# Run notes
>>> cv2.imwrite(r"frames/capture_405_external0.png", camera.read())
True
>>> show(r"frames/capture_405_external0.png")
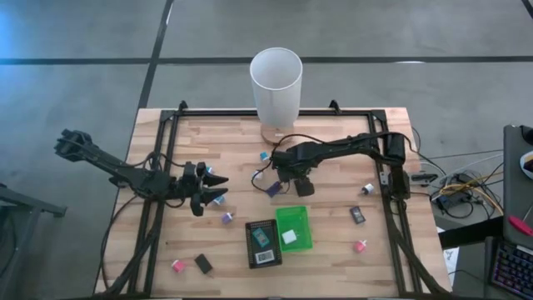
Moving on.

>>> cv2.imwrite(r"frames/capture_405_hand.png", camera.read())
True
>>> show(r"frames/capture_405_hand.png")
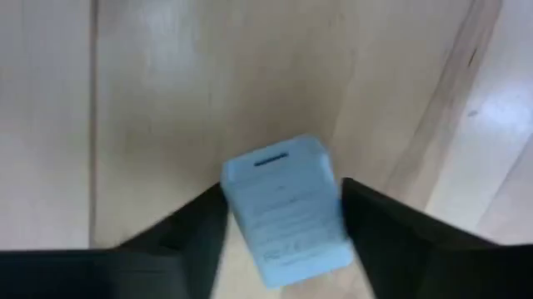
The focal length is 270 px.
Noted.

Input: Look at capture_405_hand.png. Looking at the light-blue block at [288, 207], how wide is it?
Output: 35 millimeters
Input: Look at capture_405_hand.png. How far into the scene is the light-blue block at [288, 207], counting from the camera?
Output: 88 millimeters
